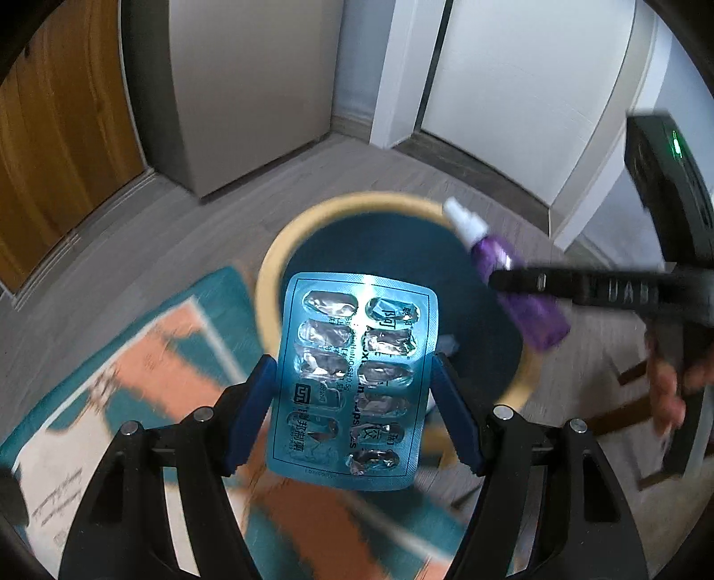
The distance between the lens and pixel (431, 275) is 34.5 cm.
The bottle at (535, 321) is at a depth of 14.6 cm.
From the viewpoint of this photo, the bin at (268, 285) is 20.3 cm away.
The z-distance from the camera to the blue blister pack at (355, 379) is 10.9 cm.
